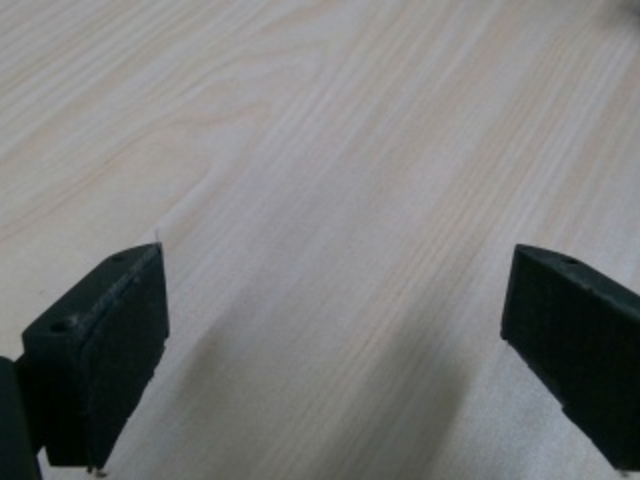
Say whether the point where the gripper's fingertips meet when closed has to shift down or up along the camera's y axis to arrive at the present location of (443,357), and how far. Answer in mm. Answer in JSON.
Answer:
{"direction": "down", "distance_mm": 24}

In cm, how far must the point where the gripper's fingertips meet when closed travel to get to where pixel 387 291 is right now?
2.0

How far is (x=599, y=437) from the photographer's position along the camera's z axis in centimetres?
7.4

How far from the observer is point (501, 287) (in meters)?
0.127

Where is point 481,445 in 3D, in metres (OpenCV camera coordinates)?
(0.039, 0.051, 0.108)

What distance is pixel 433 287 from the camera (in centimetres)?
12.6

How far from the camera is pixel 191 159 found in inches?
5.60

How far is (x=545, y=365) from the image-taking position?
0.086m

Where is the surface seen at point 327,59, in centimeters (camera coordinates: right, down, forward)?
(0.2, -6.9, 16.5)

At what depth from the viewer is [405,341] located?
0.389ft

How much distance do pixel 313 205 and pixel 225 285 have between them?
0.037 metres

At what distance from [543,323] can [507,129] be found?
0.289ft

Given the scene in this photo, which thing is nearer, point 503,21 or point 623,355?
point 623,355

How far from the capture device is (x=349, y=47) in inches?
6.61

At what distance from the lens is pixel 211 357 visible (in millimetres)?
115

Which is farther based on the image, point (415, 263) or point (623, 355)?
point (415, 263)

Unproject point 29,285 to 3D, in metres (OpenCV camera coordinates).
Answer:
(-0.084, 0.013, 0.121)

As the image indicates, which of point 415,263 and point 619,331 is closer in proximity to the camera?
point 619,331

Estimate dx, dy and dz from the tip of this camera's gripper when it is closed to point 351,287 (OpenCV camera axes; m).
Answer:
(0.005, 0.006, 0.011)

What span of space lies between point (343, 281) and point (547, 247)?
0.205 feet

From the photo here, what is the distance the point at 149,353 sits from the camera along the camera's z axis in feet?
0.273

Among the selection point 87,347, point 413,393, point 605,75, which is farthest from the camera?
point 605,75

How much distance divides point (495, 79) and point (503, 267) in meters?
0.076

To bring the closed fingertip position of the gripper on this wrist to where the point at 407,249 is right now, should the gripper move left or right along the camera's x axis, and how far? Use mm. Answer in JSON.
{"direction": "right", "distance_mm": 22}

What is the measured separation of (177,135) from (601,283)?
5.02 inches

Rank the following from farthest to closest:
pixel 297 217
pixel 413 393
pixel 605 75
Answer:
pixel 605 75 → pixel 297 217 → pixel 413 393

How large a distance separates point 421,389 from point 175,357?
0.214 ft
